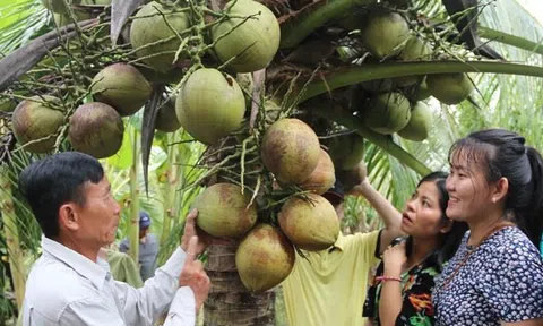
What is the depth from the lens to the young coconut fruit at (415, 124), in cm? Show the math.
Opposite edges: (425, 104), (405, 139)
True size parallel to the image plane ~ 12.2 cm
Size in pixels = sqrt((425 - 405)**2 + (139 - 104)**2) = 40 px
Focal length ~ 670 px
Depth = focal length * true size / size in pixels = 670 * 12.2 / 40 = 204.3 cm
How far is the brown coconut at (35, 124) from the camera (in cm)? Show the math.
Opposite edges: (38, 96), (39, 153)
True size parallel to the image plane ~ 12.7 cm
Size in pixels = sqrt((39 - 38)**2 + (153 - 96)**2) = 57 px
Depth = focal length * true size / size in pixels = 670 * 12.7 / 57 = 149.3 cm
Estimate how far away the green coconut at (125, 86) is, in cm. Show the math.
Opposite edges: (97, 73), (146, 102)
True size parallel to the image plane ~ 12.2 cm
Size in pixels = sqrt((146 - 97)**2 + (102 - 73)**2) = 57 px
Depth = focal length * true size / size in pixels = 670 * 12.2 / 57 = 143.4 cm
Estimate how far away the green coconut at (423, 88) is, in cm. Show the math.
Opposite edges: (423, 76), (423, 100)
True size parallel to the image plane ~ 6.8 cm
Size in pixels = 100 - 76 = 24 px
Depth = focal length * true size / size in pixels = 670 * 6.8 / 24 = 189.8 cm
